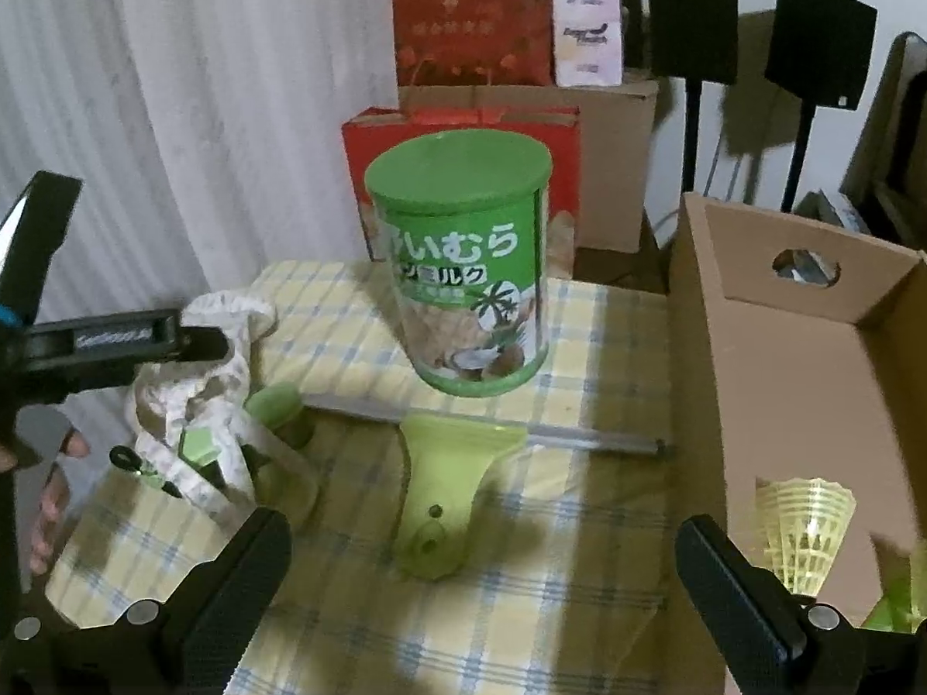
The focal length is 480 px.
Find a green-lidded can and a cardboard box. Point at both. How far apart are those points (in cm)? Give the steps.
Green-lidded can: pixel (468, 281), depth ~ 24.6 cm
Cardboard box: pixel (874, 405), depth ~ 27.3 cm
Difference in the image plane ~ 31.5 cm
Depth difference = 27.3 - 24.6 = 2.7 cm
Straight-line distance = sqrt(difference in the image plane**2 + depth difference**2) = sqrt(31.5**2 + 2.7**2) = 31.6 cm
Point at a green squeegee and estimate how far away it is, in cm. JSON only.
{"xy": [453, 483], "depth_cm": 24.6}
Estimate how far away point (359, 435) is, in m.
0.298
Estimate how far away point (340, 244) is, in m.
0.570
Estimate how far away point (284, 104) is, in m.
0.420
